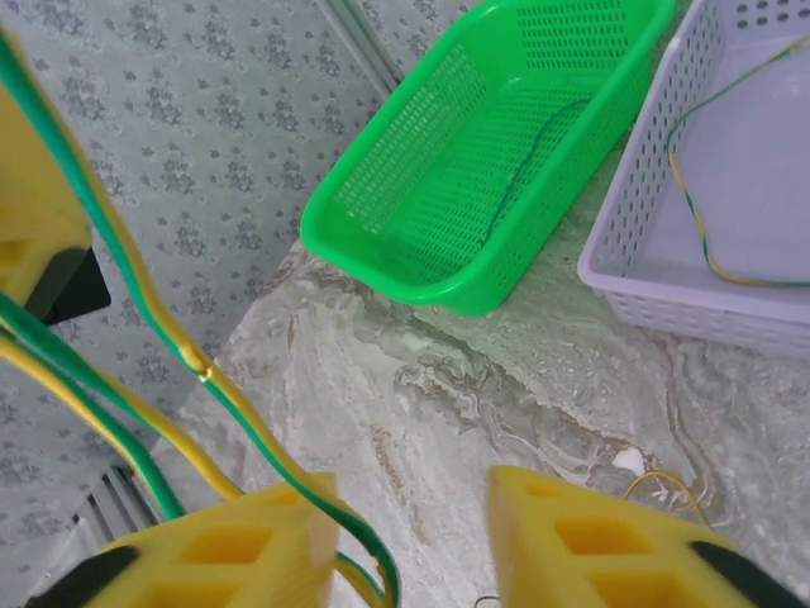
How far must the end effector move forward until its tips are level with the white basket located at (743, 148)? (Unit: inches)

Estimated 13.8 inches.

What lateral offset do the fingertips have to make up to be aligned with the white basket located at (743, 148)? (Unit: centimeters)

Approximately 27.9 centimeters right.

